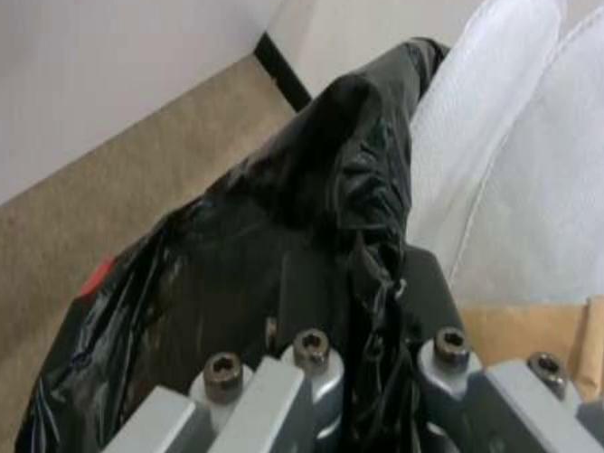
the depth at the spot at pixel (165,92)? About 28.7in
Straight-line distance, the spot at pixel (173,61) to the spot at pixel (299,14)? About 16.7in
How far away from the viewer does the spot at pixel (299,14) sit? About 39.9in
